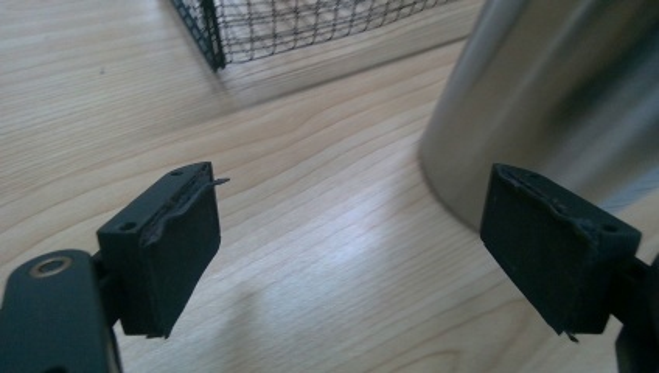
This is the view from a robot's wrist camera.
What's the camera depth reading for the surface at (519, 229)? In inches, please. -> Approximately 3.3 inches.
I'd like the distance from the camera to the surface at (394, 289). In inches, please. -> Approximately 5.3 inches.
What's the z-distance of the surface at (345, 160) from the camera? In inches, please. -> Approximately 6.7 inches.
